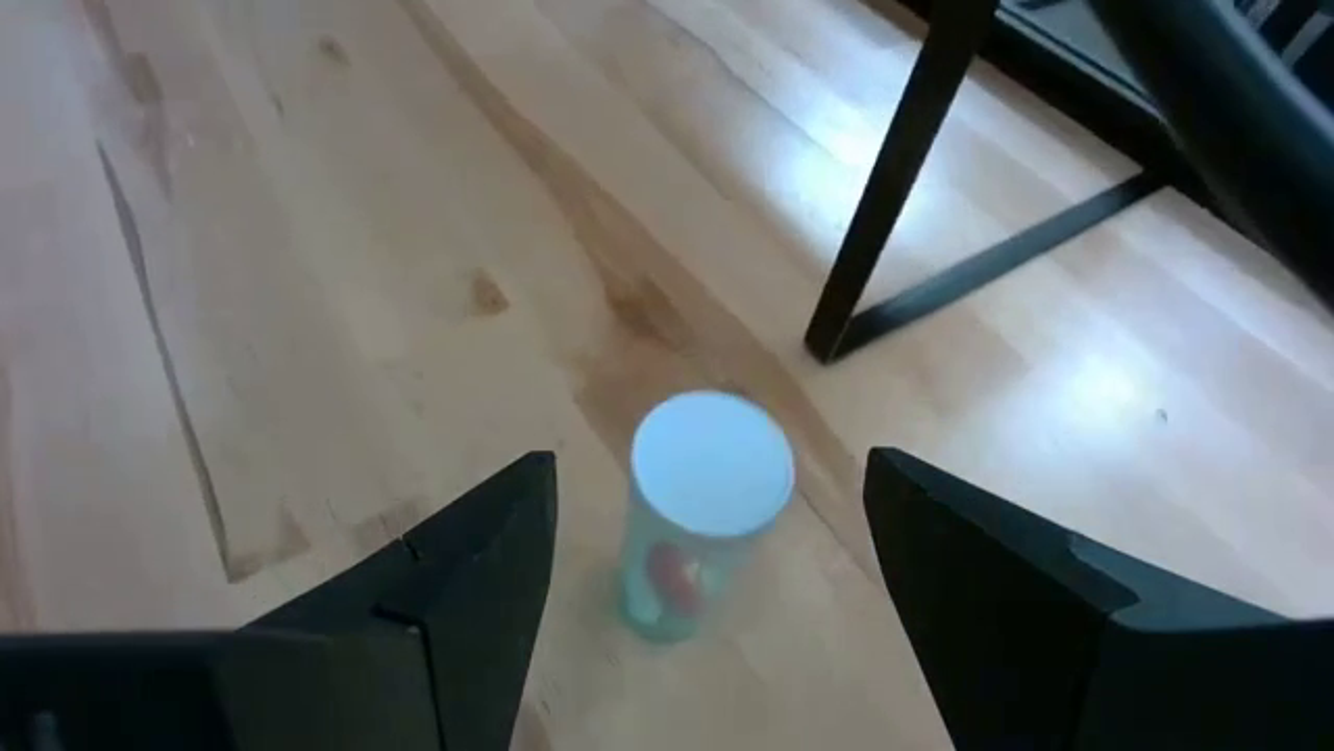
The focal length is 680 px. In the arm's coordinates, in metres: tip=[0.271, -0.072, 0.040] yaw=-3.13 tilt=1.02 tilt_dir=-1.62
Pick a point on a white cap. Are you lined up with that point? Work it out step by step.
White cap: pixel (711, 451)
Where the gripper would land if lowered straight down: (727, 487)
Gap right in the image ≈ -0.004 m
Gap up in the image ≈ 0.003 m
Image right, in the arm's axes = (cos(yaw), sin(yaw)) = (cos(-3.13), sin(-3.13)) = (-1.000, -0.012)
Image up, in the arm's axes = (-sin(yaw), cos(yaw)) = (0.012, -1.000)
Move = gap right * image right + gap up * image up = -0.004 * (-1.000, -0.012) + 0.003 * (0.012, -1.000) = (0.004, -0.003) m
Target = tip + move = (0.271, -0.072) + (0.004, -0.003) = (0.275, -0.075) m
Length of the move = sqrt(0.004^2 + (-0.003)^2) = 0.005 m
Lined up (within 0.02 m)? 0.005 < 0.02, so yes
